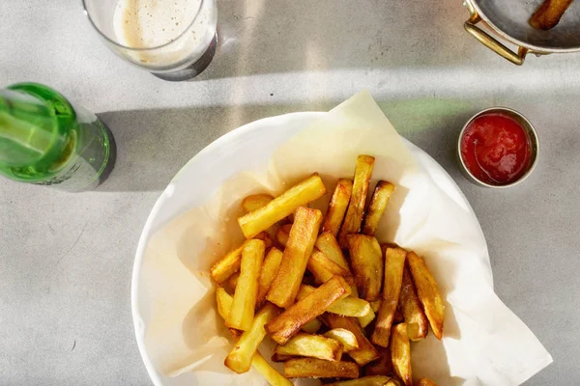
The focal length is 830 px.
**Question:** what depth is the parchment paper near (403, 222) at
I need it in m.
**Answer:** About 0.634 m from the camera.

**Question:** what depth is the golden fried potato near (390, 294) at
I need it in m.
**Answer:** About 0.606 m from the camera.

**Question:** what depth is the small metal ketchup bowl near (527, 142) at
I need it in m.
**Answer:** About 0.652 m from the camera.

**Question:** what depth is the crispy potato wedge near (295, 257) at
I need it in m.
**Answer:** About 0.589 m from the camera.

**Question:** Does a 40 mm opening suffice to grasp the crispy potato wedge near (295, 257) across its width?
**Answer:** Yep

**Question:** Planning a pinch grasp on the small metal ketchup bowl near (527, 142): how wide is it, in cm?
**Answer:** Looks like 6.4 cm.

